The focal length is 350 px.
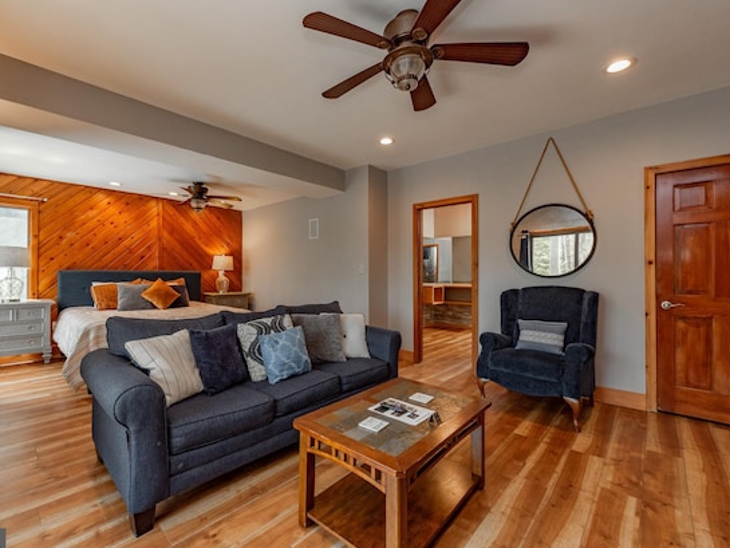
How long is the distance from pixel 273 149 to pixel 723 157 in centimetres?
390

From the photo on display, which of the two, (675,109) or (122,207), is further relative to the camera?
(122,207)

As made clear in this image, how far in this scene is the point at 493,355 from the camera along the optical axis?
3.12m

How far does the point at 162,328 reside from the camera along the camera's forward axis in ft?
7.20

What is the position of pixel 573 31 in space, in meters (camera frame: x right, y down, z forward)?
(1.21, -1.42, 2.15)

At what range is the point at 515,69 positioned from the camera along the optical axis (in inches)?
98.6

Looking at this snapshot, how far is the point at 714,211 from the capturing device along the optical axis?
2.95 metres

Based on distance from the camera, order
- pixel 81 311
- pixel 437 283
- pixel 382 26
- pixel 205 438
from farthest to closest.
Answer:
pixel 437 283 > pixel 81 311 > pixel 382 26 > pixel 205 438

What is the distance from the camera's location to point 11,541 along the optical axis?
57.0 inches

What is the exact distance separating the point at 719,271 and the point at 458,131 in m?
2.38

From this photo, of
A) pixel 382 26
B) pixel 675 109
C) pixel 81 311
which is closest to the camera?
pixel 382 26

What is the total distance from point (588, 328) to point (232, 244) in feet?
19.0

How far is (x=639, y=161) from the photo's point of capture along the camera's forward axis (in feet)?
10.5

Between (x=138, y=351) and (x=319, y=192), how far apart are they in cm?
330

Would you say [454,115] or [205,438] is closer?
[205,438]

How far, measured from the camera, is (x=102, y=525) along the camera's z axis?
5.20ft

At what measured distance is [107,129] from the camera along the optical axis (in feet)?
8.45

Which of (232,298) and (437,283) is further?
(437,283)

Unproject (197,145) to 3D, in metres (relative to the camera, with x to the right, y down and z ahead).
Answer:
(-1.55, -1.18, 3.12)

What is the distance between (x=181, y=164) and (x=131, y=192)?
8.29 ft

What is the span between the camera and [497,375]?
3088 mm

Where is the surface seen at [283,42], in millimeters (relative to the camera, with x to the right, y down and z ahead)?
(-513, -1428, 2125)

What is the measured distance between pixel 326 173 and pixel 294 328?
2525mm
